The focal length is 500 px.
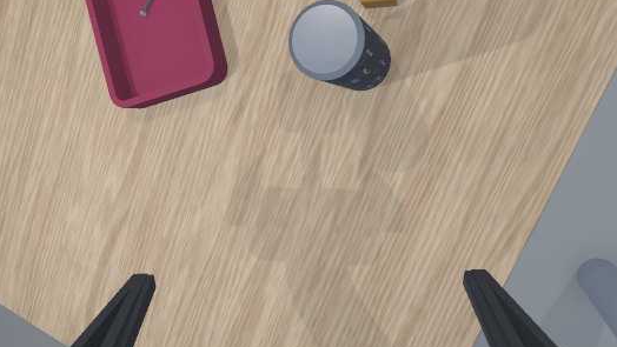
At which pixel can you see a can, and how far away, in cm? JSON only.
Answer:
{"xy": [338, 46], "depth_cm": 33.0}

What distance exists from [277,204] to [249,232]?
0.04m

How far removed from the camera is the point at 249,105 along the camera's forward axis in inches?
19.56

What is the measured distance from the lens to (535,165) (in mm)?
426

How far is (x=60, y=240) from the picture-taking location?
0.58m

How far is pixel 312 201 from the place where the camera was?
1.599 feet

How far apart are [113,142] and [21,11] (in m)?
0.19

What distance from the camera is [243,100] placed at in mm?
498

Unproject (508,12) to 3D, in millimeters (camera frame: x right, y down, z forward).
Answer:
(166, -135, 420)

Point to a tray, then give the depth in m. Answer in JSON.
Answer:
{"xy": [154, 35], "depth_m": 0.517}

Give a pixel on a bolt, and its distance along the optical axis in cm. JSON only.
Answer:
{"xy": [147, 5], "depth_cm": 51.1}

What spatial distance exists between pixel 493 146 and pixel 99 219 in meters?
0.43

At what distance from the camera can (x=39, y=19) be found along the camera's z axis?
56.2cm

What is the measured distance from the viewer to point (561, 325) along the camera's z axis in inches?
47.73

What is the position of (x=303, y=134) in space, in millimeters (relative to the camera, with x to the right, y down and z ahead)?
(-5, -38, 483)

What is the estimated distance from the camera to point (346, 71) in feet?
1.09
